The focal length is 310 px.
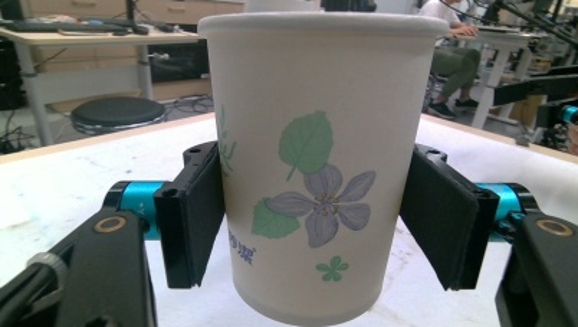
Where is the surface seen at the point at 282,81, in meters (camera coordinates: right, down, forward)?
(-0.001, -0.018, 0.069)

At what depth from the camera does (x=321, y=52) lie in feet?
0.22

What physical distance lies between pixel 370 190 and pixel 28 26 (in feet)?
5.25

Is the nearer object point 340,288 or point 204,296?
point 340,288

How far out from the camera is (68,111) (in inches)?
84.15

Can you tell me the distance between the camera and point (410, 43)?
0.07m

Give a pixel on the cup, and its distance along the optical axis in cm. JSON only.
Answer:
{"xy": [317, 167], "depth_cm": 7.6}

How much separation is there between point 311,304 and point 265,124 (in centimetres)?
5.5

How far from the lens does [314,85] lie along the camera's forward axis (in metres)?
0.07

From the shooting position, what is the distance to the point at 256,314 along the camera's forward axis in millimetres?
198

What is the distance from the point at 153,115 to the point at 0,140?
1.04 meters

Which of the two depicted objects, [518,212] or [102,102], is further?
[102,102]

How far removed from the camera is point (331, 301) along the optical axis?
0.09m

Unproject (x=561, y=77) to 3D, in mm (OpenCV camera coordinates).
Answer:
(312, -99, 359)

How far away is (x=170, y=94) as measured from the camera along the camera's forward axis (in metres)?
2.64

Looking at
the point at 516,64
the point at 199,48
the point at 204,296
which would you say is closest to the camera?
the point at 204,296

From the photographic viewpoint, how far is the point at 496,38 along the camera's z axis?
54.21 inches

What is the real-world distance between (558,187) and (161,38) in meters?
1.50
